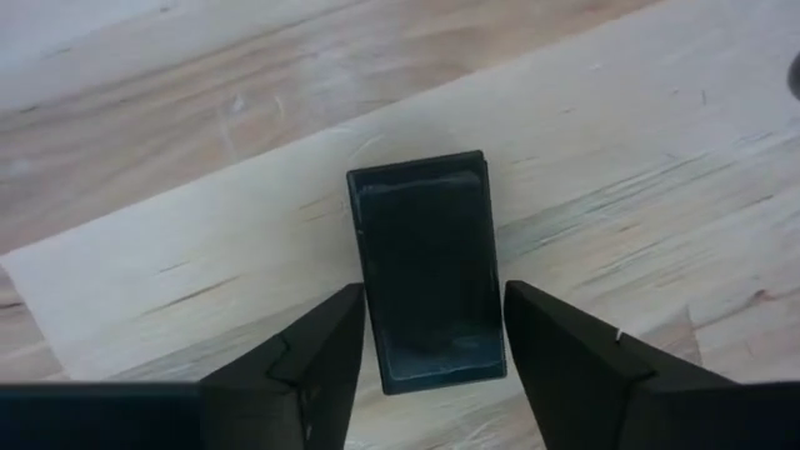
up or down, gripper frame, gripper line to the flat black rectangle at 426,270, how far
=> up 1.1 centimetres
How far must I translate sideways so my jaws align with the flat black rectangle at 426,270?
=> left 0.4 centimetres
